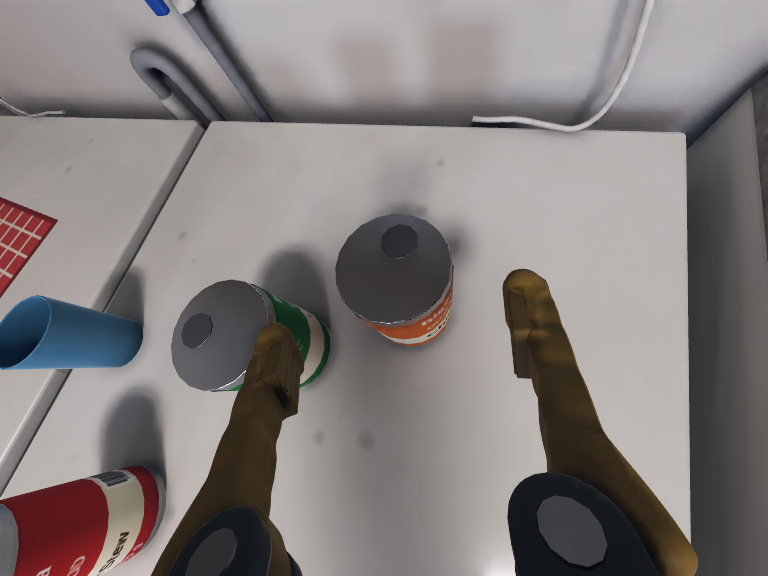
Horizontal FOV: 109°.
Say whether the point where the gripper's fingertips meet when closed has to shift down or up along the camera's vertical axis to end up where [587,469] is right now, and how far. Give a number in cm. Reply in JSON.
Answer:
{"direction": "down", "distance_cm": 1.7}

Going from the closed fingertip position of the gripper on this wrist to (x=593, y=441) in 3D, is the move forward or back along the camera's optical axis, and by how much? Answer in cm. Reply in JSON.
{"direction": "back", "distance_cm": 7.9}

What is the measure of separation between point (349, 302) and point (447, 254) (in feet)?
0.212

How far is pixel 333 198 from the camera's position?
12.90 inches

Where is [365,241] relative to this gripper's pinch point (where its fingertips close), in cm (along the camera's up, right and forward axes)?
(4.6, -1.7, 4.1)

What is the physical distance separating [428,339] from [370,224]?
110 millimetres

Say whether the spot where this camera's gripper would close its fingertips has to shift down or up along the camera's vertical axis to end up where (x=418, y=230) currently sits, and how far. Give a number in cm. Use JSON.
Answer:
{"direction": "up", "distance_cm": 5.2}

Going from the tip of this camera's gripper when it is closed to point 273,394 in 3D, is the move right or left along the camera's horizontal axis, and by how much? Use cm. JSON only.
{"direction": "left", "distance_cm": 4.7}

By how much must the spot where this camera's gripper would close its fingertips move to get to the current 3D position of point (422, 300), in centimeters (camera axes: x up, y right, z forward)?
(0.9, 1.6, 2.1)

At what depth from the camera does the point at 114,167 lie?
1.472 ft

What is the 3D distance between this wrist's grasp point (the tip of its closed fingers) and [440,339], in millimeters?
126

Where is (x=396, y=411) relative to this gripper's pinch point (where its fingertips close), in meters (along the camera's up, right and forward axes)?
(-0.090, 0.005, 0.103)

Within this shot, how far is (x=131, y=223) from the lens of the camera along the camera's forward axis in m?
0.394

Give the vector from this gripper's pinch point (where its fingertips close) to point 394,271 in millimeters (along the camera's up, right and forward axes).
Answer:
(26, 1, 30)

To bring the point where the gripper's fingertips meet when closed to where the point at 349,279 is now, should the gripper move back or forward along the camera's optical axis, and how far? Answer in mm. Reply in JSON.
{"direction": "forward", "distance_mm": 35}

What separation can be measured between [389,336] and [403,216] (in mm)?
88

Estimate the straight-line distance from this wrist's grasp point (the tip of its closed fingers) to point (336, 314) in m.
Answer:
0.154

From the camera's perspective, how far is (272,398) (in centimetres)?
10.3

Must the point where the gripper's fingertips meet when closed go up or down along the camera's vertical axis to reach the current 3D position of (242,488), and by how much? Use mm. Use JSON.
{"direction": "down", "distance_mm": 33}

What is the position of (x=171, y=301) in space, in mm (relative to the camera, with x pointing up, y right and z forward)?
(-16, -257, 332)
